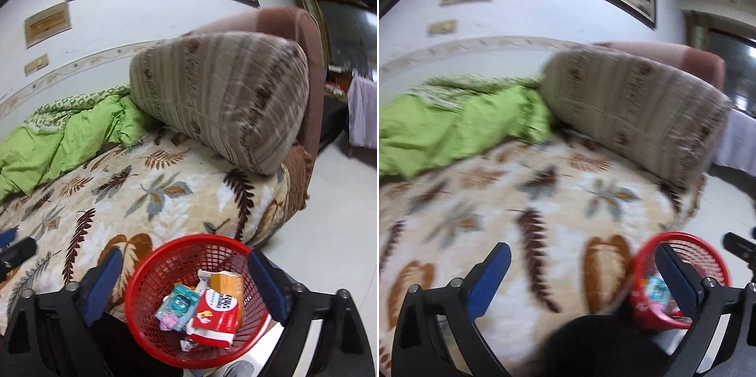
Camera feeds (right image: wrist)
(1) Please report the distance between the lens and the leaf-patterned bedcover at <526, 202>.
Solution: ~41.0 cm.
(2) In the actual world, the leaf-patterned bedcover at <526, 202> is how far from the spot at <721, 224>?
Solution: ~126.4 cm.
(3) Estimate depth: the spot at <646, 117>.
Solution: ~46.3 cm.
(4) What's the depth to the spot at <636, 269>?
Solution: ~25.2 cm.
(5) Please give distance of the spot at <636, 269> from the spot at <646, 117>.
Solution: ~42.1 cm.
